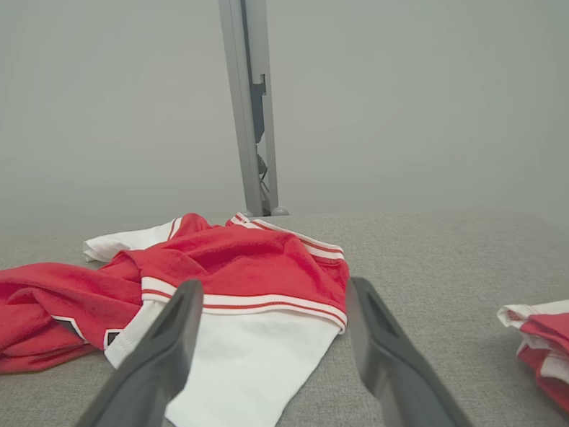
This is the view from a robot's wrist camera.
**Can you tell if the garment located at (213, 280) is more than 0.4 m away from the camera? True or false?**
false

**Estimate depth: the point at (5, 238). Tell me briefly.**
Depth: 0.457 m.

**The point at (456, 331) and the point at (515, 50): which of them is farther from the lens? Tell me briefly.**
Farther: the point at (515, 50)

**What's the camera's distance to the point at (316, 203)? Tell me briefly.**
It's roughly 0.774 m from the lens.

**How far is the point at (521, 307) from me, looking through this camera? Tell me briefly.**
Around 0.220 m.

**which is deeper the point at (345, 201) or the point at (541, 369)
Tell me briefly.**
The point at (345, 201) is the farther one.

